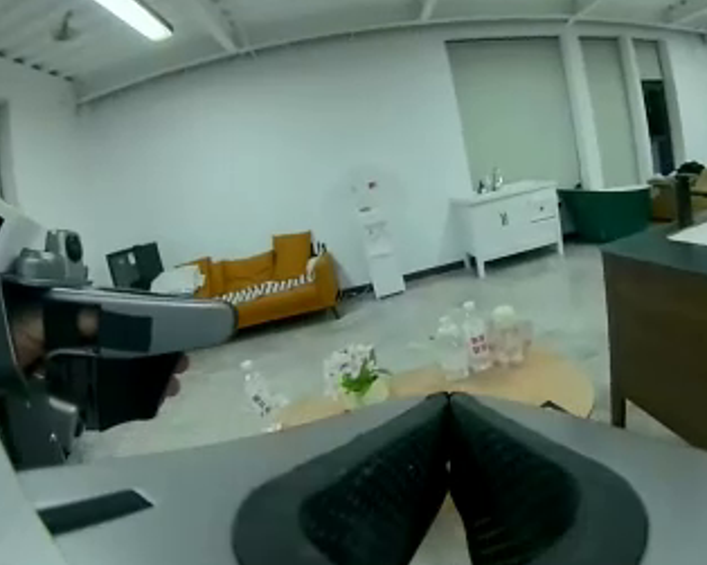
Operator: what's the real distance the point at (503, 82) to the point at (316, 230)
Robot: ~8.8 ft
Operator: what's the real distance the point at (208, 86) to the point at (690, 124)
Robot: ~20.1 ft
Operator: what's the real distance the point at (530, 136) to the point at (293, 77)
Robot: ~8.9 ft
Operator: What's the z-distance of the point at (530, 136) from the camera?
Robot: ~10.7 ft
